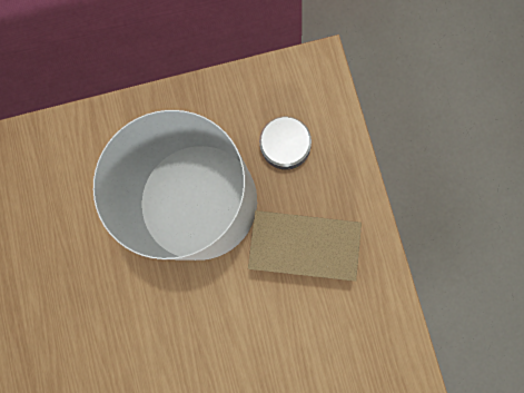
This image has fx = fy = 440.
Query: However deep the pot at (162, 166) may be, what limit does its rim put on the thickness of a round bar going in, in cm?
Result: 19.2
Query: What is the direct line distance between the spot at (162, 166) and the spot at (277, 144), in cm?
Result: 20.0
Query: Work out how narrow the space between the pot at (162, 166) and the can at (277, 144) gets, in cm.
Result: 3.4
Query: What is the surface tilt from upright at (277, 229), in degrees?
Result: 90
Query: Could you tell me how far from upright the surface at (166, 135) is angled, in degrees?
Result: 0
